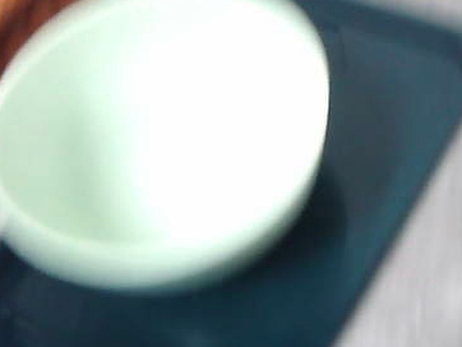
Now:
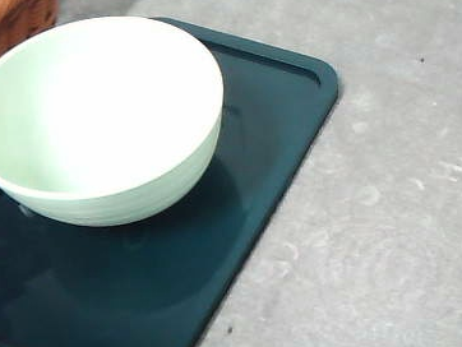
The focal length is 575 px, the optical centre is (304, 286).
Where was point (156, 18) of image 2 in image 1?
out of view
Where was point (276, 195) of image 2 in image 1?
[395, 226]
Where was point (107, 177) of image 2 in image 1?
[175, 190]
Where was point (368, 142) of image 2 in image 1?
out of view
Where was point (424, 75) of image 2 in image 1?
out of view
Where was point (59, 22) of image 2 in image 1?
out of view
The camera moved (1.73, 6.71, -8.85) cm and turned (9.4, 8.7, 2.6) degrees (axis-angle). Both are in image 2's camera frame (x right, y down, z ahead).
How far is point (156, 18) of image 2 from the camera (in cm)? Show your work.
Match in image 1: out of view, so can't triangulate
Depth ~ 42.9 cm
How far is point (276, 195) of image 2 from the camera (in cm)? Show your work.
Match in image 1: (395, 226)
Lens distortion: small
With the camera's turn undone = (395, 226) rotated by (-9.4, -8.7, -2.6) degrees = (306, 319)
Disparity in y = 319 - 195 = 124 px
Pixels from centre = 319 - 286 = 33 px
Depth = (focal length * move down - pixels from centre * move ahead) / disparity = (575 * 6.71 - 33 * (-8.85)) / 124 = (3858.25 - (-292.05)) / 124 = 4150.3 / 124 = 33.5 cm
